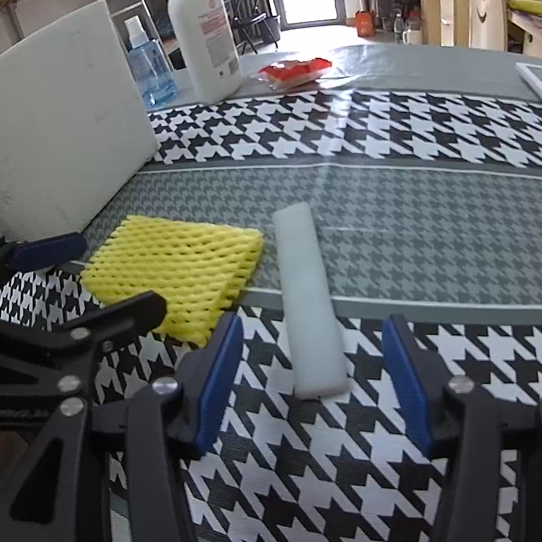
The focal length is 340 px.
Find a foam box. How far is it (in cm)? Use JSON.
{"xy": [52, 128], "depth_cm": 18.3}
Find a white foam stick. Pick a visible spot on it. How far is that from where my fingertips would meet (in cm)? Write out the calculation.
Where the fingertips would meet: pixel (314, 327), depth ≈ 12.9 cm
White foam stick: pixel (315, 339), depth ≈ 14.3 cm
Ahead = object depth − fingertip depth = 14.3 − 12.9 = 1.4 cm
Right of the fingertips ≈ 0.1 cm
Down from the fingertips ≈ 1.0 cm
Total distance = √(ahead² + right² + down²) = √(1.4² + 0.1² + 1.0²) = 1.7 cm
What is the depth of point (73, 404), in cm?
6.1
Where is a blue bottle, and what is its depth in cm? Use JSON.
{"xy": [149, 66], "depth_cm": 35.7}
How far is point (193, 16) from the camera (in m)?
0.27
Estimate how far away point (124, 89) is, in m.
0.24
